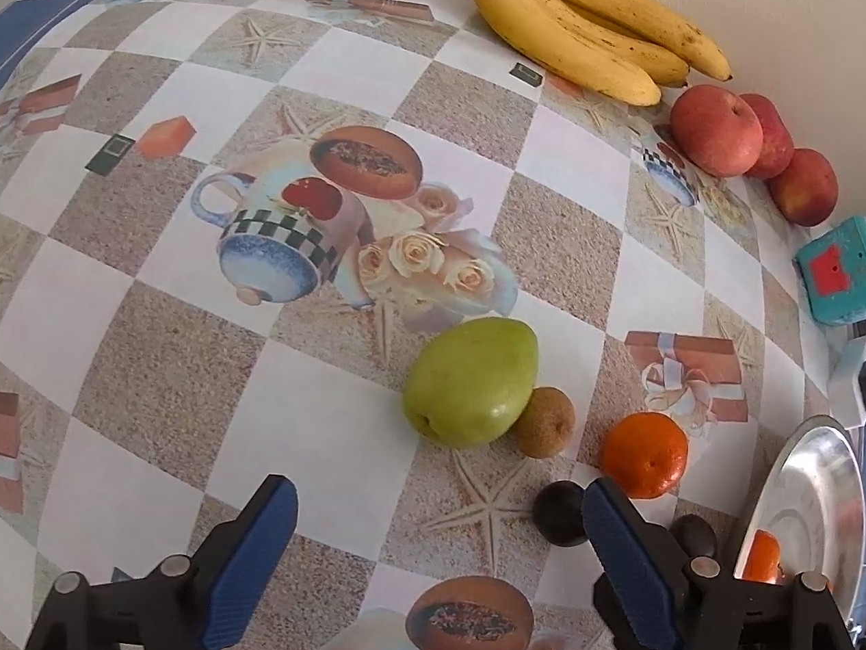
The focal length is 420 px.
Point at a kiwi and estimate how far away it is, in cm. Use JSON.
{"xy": [542, 430], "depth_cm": 14.4}
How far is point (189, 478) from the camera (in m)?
0.127
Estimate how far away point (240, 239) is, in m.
0.152
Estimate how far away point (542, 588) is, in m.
0.151
